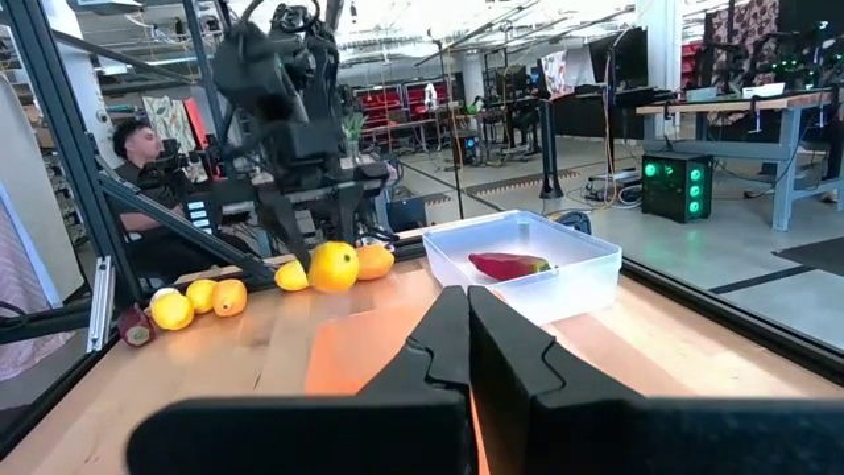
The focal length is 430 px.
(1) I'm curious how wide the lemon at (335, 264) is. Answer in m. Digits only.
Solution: 0.049
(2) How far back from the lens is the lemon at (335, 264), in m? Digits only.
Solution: 0.432
